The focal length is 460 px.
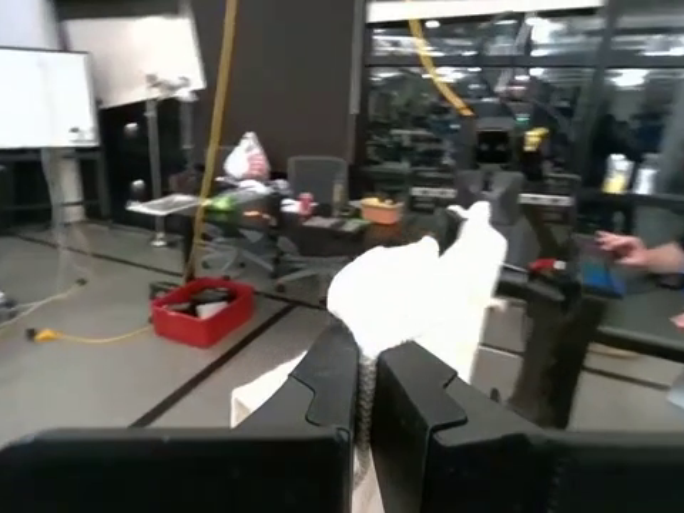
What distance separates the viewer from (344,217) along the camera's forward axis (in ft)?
8.868

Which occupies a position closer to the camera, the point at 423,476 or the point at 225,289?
the point at 423,476

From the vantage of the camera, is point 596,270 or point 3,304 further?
point 3,304

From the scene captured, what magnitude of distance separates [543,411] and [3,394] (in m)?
2.708

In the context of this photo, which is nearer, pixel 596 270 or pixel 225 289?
pixel 596 270

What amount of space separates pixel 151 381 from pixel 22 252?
114.84 inches

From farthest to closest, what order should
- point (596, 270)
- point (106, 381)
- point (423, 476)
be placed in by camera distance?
point (106, 381)
point (596, 270)
point (423, 476)

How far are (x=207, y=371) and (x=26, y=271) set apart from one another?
2.479 m

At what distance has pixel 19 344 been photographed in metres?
2.848

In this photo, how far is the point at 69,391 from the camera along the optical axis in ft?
7.955

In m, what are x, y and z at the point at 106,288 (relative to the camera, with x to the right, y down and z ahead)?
(-1.976, 0.268, 3.710)

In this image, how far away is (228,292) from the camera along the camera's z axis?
334.0cm

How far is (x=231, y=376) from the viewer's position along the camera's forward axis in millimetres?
2638

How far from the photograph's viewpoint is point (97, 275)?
3.958m

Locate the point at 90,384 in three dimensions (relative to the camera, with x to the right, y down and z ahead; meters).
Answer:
(-1.432, 0.725, 2.504)

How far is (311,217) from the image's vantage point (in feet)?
8.818

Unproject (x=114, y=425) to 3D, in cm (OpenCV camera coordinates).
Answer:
(-113.9, 84.5, 220.8)

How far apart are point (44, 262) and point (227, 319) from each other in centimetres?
237.4

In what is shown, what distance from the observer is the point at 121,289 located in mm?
3693

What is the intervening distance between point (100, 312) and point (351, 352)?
371.1 centimetres

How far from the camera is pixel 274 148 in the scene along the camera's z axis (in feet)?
12.204

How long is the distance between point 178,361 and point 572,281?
249.6 cm

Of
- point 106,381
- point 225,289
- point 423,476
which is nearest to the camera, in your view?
point 423,476
